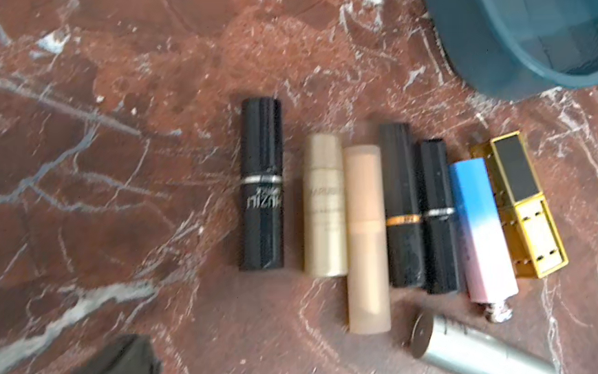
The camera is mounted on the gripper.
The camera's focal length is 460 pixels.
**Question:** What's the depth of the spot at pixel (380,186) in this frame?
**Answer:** ~23.8 cm

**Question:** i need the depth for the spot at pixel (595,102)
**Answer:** ~29.9 cm

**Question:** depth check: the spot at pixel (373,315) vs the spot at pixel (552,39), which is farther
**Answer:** the spot at pixel (552,39)

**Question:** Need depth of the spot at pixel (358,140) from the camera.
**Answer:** ~25.6 cm

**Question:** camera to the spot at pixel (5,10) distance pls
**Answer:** ~22.9 cm

